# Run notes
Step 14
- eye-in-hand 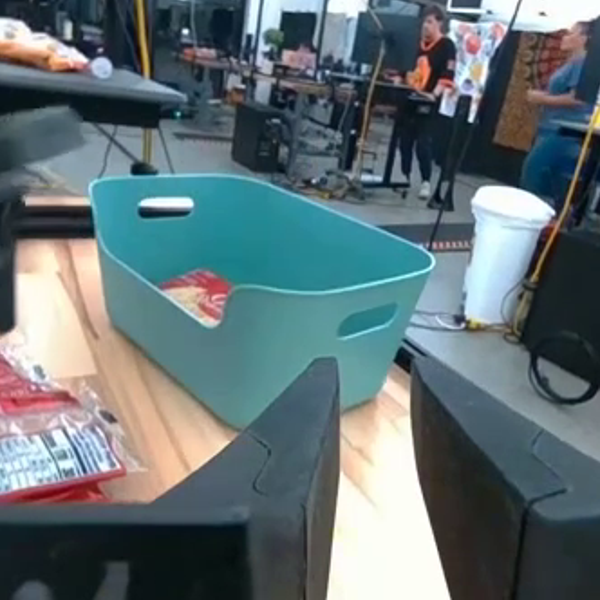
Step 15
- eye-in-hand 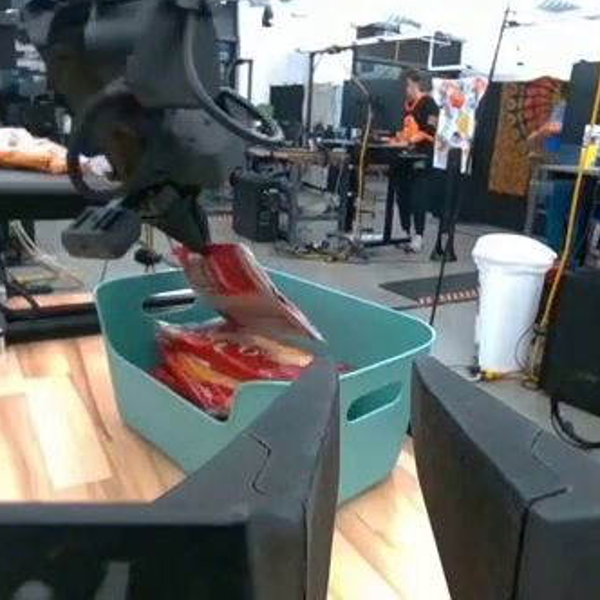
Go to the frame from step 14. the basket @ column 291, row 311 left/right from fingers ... Left 3.1 cm.
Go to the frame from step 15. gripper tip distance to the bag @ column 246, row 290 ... 39.3 cm.
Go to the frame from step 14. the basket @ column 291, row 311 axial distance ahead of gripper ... 23.3 cm.
